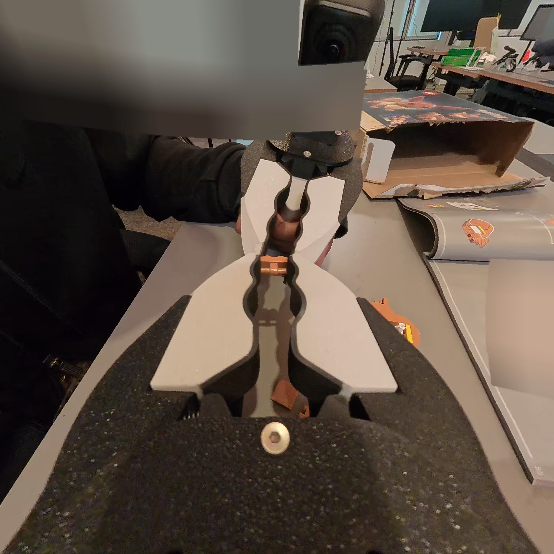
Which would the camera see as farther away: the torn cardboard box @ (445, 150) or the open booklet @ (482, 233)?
I'd go with the torn cardboard box.
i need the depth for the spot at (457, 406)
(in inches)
About 2.4 inches.
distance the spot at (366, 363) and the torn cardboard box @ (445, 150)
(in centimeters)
59.3 centimeters or so.
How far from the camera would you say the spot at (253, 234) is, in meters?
The spot at (253, 234) sits about 0.151 meters away.
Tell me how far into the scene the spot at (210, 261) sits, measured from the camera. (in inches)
10.8 inches or so.
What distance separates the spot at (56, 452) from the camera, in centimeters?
It's about 15.2 centimeters away.
